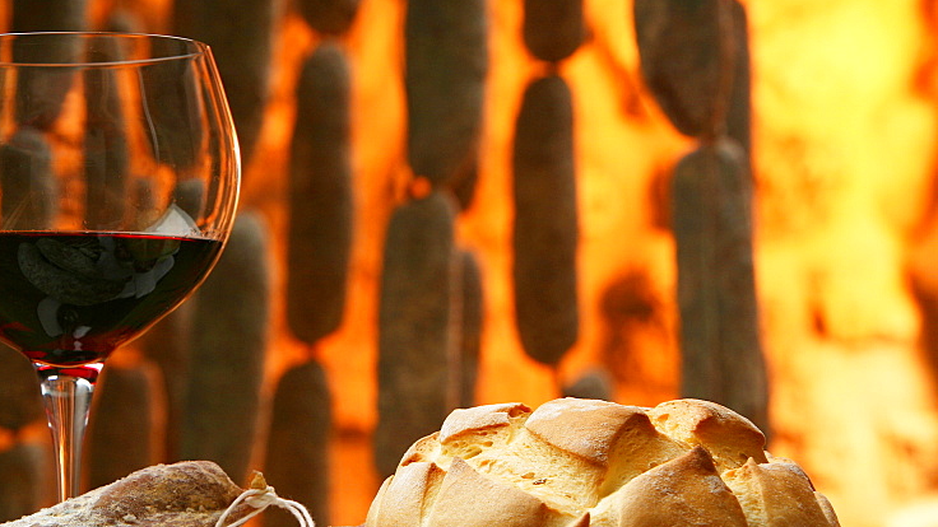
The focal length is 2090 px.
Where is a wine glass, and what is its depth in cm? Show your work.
Position in the image: (66, 194)
Edges: (63, 33), (70, 495)
Size in the image = √((70 − 63)² + (495 − 33)²) = 462 px
Physical size ≈ 12.4 cm
Depth = focal length × physical size / size in the image = 2090 × 12.4 / 462 = 56.1 cm
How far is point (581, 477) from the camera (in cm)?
52.6
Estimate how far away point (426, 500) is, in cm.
53.4
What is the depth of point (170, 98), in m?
0.569
